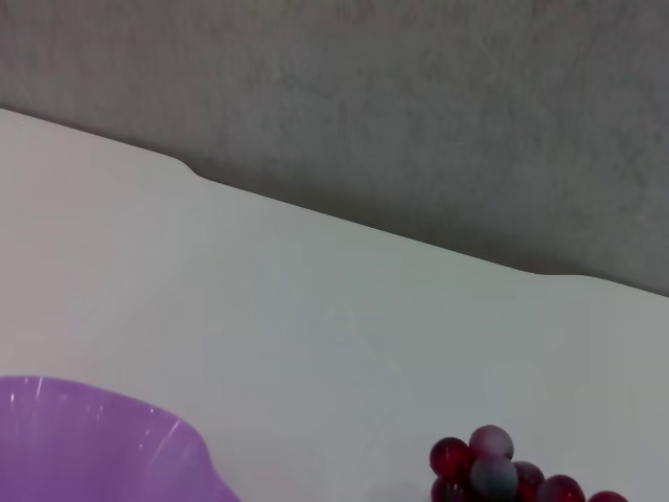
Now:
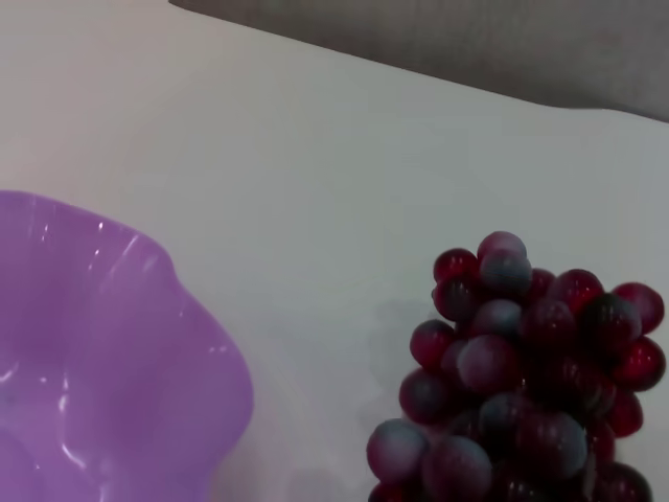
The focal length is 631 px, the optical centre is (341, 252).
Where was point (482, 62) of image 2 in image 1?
[471, 230]
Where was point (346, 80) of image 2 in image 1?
[352, 246]
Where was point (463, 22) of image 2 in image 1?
[454, 197]
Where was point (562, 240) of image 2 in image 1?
[549, 405]
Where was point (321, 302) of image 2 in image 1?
[332, 470]
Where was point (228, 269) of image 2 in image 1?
[249, 437]
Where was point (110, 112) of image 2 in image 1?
[144, 281]
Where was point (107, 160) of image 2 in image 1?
[141, 329]
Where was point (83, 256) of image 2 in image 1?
[131, 439]
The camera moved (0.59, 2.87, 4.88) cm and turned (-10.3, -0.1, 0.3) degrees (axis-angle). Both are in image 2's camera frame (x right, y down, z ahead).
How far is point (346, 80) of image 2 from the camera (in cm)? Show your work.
Match in image 1: (352, 246)
Lens distortion: small
Without the rotation = (352, 246) rotated by (10.3, 0.1, -0.3) degrees = (353, 131)
Shift in y = 131 - 80 = 51 px
Pixels from centre = 131 - 252 = -121 px
Depth = (focal length * move down - pixels from centre * move ahead) / shift = (631 * 2.87 - (-121) * 4.88) / 51 = (1810.97 - (-590.48)) / 51 = 2401.45 / 51 = 47.1 cm
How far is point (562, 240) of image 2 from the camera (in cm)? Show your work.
Match in image 1: (549, 405)
Lens distortion: small
Without the rotation = (549, 405) rotated by (10.3, 0.1, -0.3) degrees = (545, 288)
Shift in y = 288 - 240 = 48 px
Pixels from centre = 288 - 252 = 36 px
Depth = (focal length * move down - pixels from centre * move ahead) / shift = (631 * 2.87 - 36 * 4.88) / 48 = (1810.97 - 175.68) / 48 = 1635.29 / 48 = 34.1 cm
